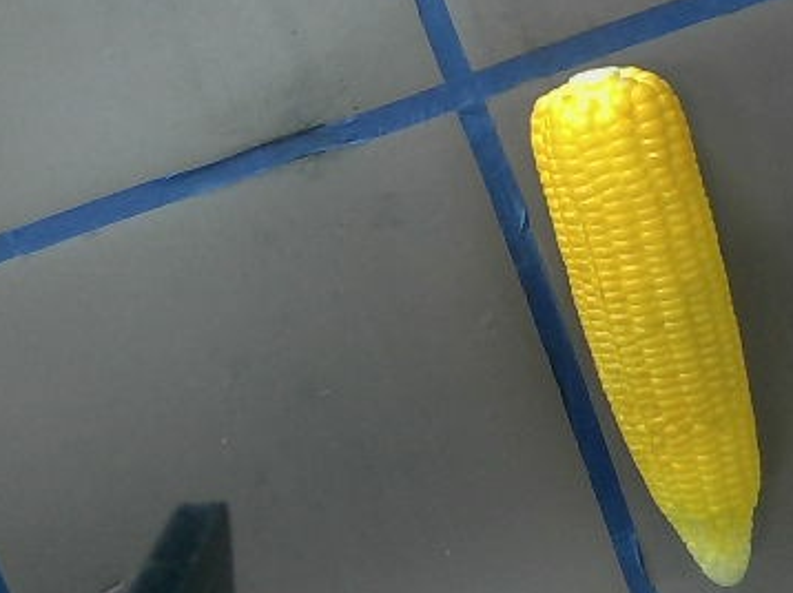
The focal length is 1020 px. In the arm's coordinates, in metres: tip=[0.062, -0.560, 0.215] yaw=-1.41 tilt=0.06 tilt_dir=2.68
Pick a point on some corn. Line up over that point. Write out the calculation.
Corn: at (630, 209)
Where the gripper would land: (510, 228)
Error right in the picture ~ 0.035 m
Error up in the picture ~ 0.017 m
Picture right, in the arm's axes = (cos(yaw), sin(yaw)) = (cos(-1.41), sin(-1.41)) = (0.160, -0.987)
Picture up, in the arm's axes = (-sin(yaw), cos(yaw)) = (0.987, 0.160)
Move = error right * picture right + error up * picture up = 0.035 * (0.160, -0.987) + 0.017 * (0.987, 0.160) = (0.022, -0.032) m
Goal = tip + move = (0.062, -0.560) + (0.022, -0.032) = (0.084, -0.592) m
Length of the move = sqrt(0.022**2 + (-0.032)**2) = 0.039 m
Lined up before the move (within 0.02 m)? 0.039 >= 0.02, so no
